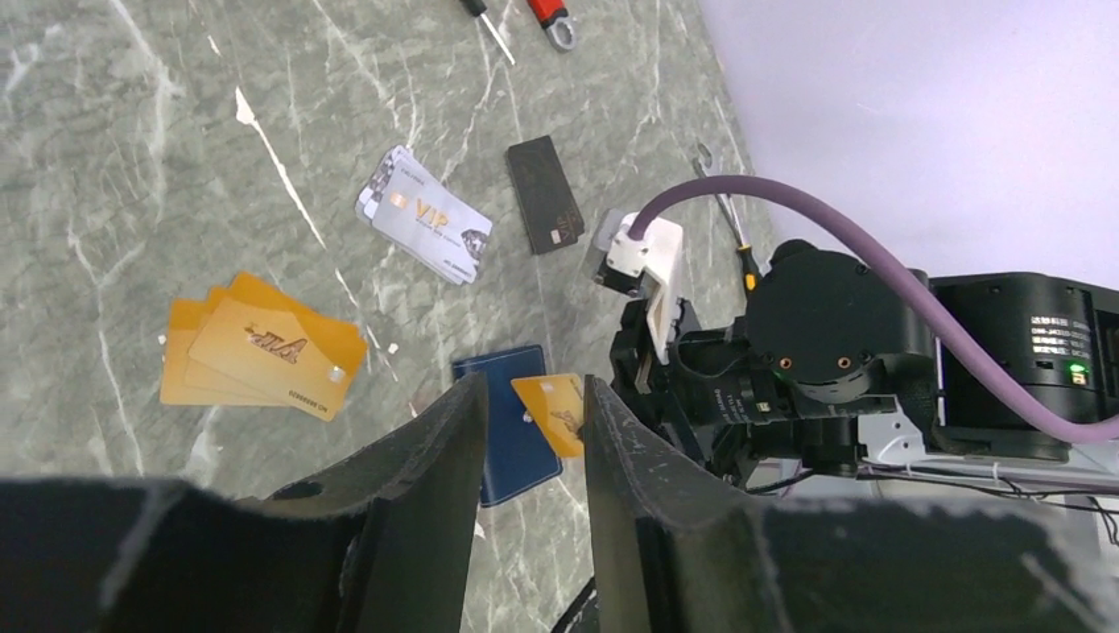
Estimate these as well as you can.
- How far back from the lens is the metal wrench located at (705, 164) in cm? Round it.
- Maybe 68 cm.
